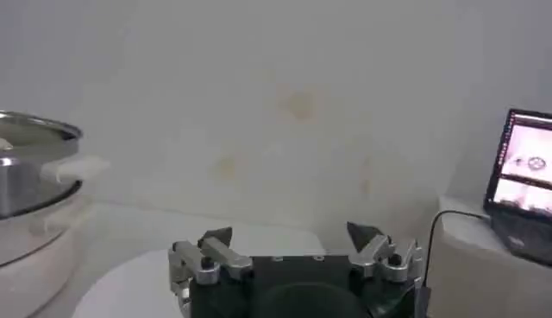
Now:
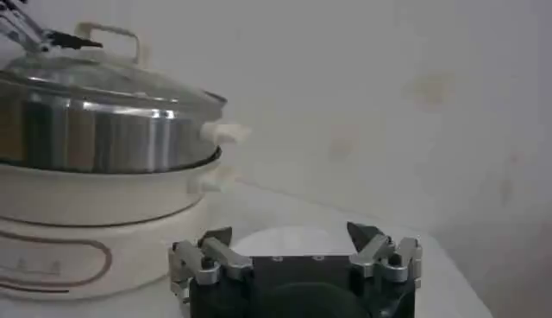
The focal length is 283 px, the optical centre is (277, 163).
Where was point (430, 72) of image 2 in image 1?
[296, 92]
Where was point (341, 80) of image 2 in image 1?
[219, 102]
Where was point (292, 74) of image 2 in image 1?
[173, 97]
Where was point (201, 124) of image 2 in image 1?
[40, 167]
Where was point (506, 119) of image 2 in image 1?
[358, 130]
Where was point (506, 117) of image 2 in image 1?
[358, 128]
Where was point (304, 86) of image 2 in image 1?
[186, 108]
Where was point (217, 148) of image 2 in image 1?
[76, 181]
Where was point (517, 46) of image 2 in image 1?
[358, 71]
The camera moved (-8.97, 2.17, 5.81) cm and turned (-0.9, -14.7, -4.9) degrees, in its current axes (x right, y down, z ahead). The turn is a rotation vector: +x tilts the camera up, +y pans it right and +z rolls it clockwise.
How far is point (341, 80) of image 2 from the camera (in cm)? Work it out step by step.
Same point in image 1: (219, 102)
Lens distortion: small
Without the rotation = (219, 102) rotated by (0.9, 14.7, 4.9) degrees = (298, 97)
Parallax in x = 298 - 341 = -43 px
Pixels from centre = 298 - 277 = 21 px
Depth = (focal length * move right - pixels from centre * move ahead) / parallax = (283 * (-8.97) - 21 * 5.81) / (-43) = (-2538.51 - 122.01) / (-43) = -2660.52 / (-43) = 61.9 cm
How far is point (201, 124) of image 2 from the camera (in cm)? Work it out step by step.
Same point in image 1: (40, 167)
Lens distortion: small
Without the rotation = (40, 167) rotated by (0.9, 14.7, 4.9) degrees = (144, 148)
Parallax in x = 144 - 201 = -57 px
Pixels from centre = 144 - 277 = -133 px
Depth = (focal length * move right - pixels from centre * move ahead) / parallax = (283 * (-8.97) - (-133) * 5.81) / (-57) = (-2538.51 - (-772.73)) / (-57) = -1765.78 / (-57) = 31.0 cm
